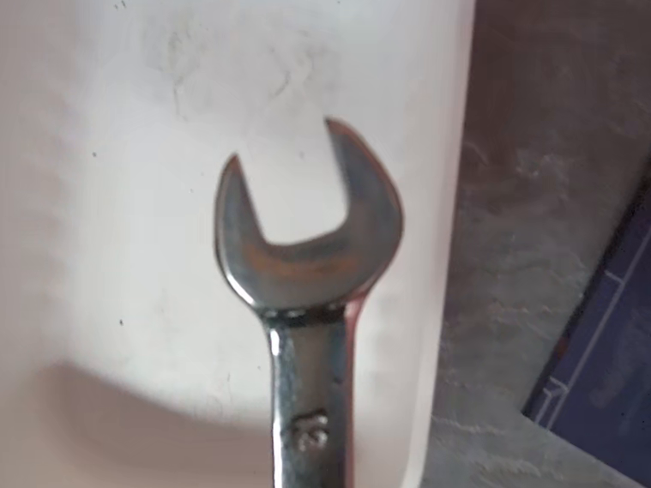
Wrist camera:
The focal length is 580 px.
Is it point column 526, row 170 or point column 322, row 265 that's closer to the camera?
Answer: Point column 322, row 265
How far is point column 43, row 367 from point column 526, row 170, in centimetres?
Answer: 22.5 centimetres
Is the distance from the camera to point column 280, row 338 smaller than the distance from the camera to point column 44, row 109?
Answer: Yes
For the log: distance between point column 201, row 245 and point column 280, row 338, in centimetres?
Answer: 17.5 centimetres
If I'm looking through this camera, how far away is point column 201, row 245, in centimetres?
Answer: 25.4 centimetres
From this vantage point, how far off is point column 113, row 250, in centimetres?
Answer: 25.2 centimetres
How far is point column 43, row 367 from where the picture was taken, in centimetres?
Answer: 23.7 centimetres
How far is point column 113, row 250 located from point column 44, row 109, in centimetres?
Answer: 5.7 centimetres
